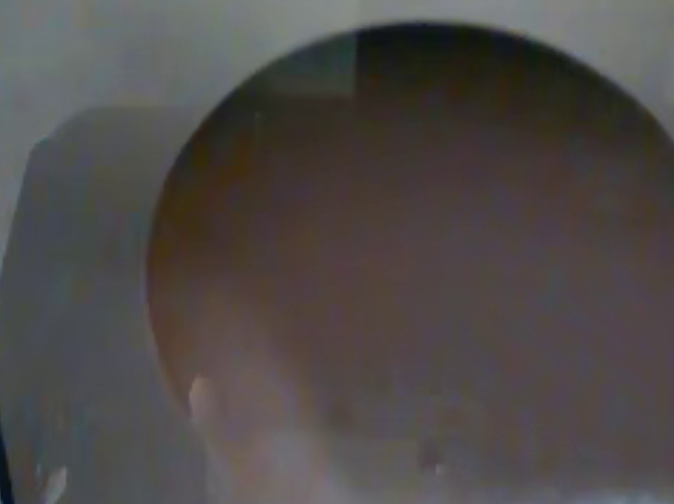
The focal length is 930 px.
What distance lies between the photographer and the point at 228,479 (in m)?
0.09

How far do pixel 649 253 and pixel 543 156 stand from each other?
1.2 centimetres

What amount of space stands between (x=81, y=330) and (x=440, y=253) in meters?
0.03

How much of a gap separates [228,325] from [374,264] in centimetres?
1.4

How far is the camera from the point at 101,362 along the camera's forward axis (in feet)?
0.28

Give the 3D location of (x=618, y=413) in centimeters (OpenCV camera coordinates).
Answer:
(2.5, 1.5, 8.1)

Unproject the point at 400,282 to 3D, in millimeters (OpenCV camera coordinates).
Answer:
(6, 3, 80)

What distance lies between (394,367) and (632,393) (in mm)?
21

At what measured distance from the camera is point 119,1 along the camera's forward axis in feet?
0.24

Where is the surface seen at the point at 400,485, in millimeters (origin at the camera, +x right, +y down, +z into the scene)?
(6, 22, 87)

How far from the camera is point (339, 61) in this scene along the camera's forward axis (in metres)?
0.07

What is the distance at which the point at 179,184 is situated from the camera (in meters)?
0.08

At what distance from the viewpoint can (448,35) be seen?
0.235 feet

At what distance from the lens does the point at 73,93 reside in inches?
3.07

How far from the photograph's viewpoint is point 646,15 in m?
0.07

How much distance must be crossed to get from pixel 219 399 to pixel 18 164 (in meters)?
0.03

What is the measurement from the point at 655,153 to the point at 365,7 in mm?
26

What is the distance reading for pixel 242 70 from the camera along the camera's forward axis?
75 mm
